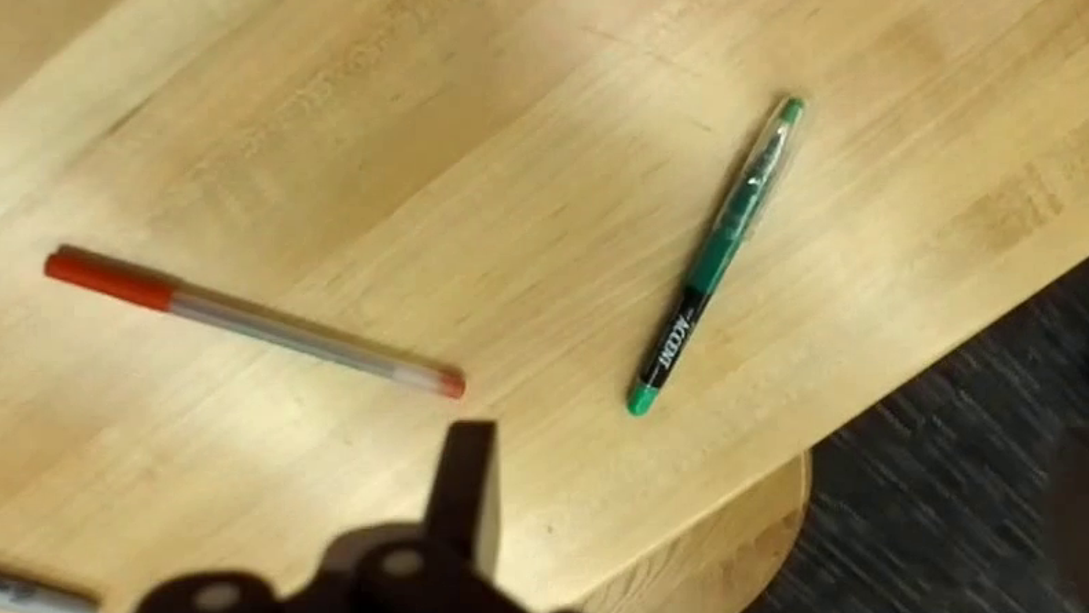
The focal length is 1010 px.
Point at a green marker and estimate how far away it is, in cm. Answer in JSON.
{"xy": [766, 161], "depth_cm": 36.9}
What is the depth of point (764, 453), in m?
0.421
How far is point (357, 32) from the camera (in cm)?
33.9
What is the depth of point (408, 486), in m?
0.405
